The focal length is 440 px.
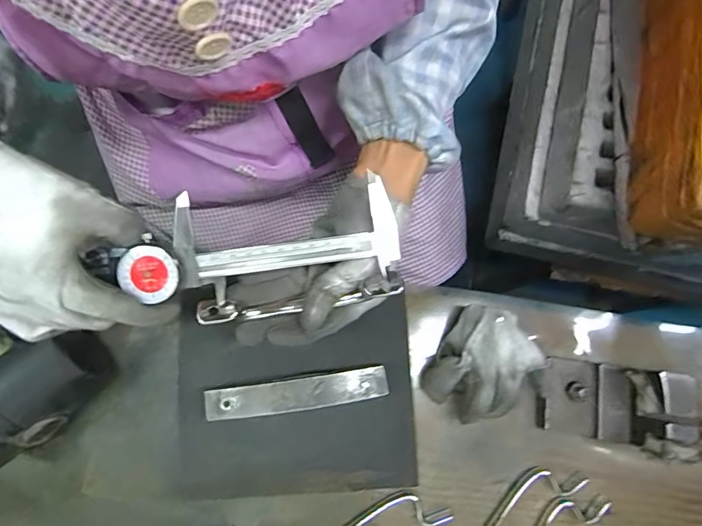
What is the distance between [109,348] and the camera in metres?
0.398

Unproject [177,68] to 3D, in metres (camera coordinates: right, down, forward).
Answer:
(-0.099, -0.111, 0.244)

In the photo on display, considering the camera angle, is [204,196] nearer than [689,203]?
No

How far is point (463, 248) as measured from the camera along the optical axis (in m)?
0.583

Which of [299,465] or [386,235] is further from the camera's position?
[299,465]

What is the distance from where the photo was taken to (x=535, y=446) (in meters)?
0.395

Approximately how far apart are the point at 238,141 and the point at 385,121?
0.469 ft

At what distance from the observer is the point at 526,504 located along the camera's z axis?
390mm

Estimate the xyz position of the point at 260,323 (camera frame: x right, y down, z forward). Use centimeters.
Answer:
(-6.3, 4.2, 30.8)

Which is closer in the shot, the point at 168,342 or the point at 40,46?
the point at 40,46

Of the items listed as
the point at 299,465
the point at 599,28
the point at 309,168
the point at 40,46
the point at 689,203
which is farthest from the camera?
the point at 599,28

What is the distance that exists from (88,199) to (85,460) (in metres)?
0.276

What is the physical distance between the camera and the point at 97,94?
0.428 m

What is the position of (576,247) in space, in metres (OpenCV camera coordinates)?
(0.333, -0.024, 0.647)

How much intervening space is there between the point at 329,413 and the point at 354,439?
31 mm

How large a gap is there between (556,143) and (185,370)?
19.88 inches

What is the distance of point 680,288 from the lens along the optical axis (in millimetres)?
707

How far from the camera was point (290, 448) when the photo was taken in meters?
0.389

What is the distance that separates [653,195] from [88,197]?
39.2cm

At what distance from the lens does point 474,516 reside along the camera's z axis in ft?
1.278

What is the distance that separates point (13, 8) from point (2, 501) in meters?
0.400

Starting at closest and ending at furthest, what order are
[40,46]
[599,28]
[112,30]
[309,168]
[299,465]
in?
1. [112,30]
2. [40,46]
3. [299,465]
4. [309,168]
5. [599,28]

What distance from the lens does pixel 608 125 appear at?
48.9cm
